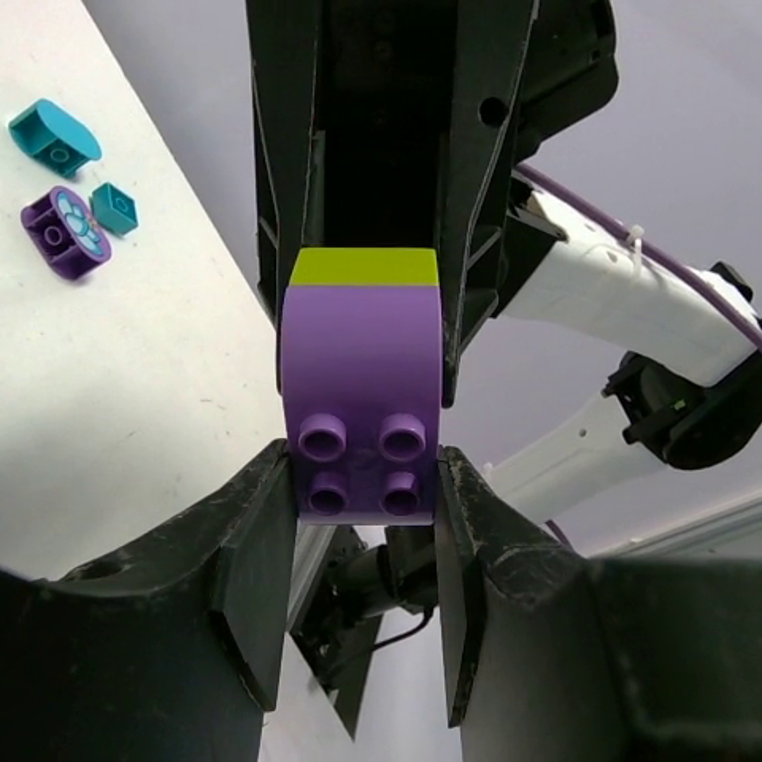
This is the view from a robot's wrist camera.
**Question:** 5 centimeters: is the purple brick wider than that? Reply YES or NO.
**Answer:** NO

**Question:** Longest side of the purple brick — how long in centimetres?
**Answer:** 5.5 centimeters

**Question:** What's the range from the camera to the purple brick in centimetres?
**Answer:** 12.5 centimeters

